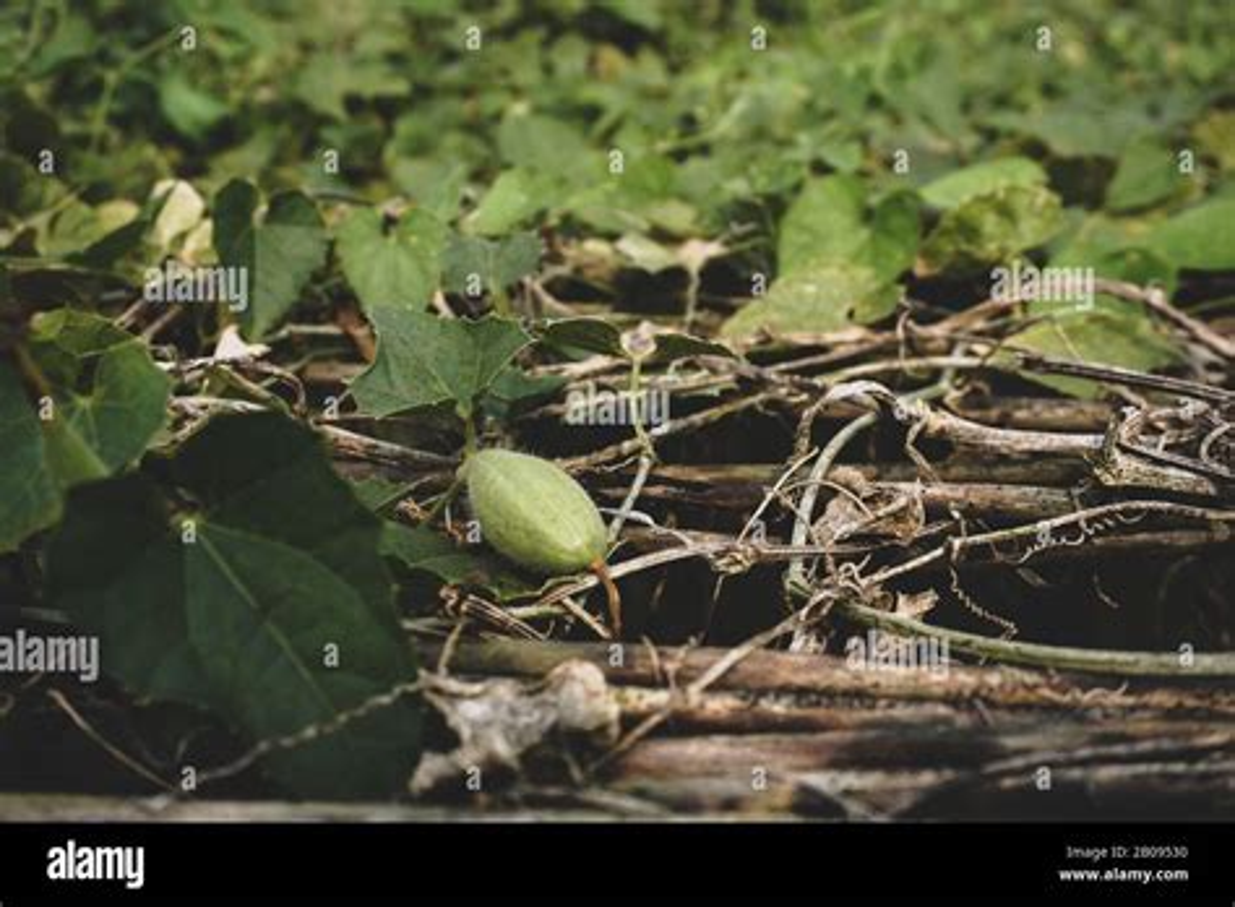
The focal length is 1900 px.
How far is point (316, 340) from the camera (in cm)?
76.0
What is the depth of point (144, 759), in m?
0.55
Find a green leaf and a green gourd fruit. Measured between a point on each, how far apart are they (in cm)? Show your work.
Green leaf: at (248, 600), depth ≈ 54.3 cm
Green gourd fruit: at (535, 512), depth ≈ 58.6 cm
Gap across the image ≈ 8.3 cm
Depth gap = 58.6 - 54.3 = 4.3 cm
Distance = √(gap across the image² + depth gap²) = √(8.3² + 4.3²) = 9.3 cm
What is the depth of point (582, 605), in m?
0.60
